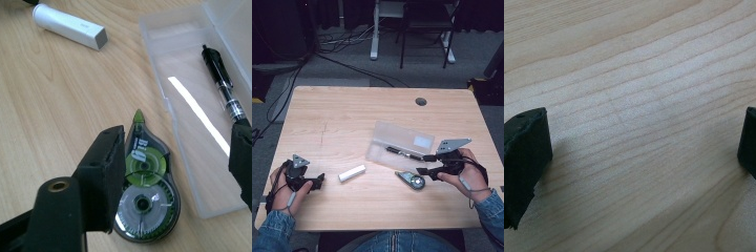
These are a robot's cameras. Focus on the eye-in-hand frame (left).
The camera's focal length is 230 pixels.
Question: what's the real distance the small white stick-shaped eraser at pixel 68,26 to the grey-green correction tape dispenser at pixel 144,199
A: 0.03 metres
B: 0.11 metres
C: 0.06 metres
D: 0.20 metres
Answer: D: 0.20 metres

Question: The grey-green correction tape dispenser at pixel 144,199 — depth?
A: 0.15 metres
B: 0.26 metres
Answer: A: 0.15 metres

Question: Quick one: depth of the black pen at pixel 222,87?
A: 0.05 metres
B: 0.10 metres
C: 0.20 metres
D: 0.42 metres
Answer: C: 0.20 metres

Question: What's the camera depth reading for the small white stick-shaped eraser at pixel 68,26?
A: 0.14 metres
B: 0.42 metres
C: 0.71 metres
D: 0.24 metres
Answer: D: 0.24 metres

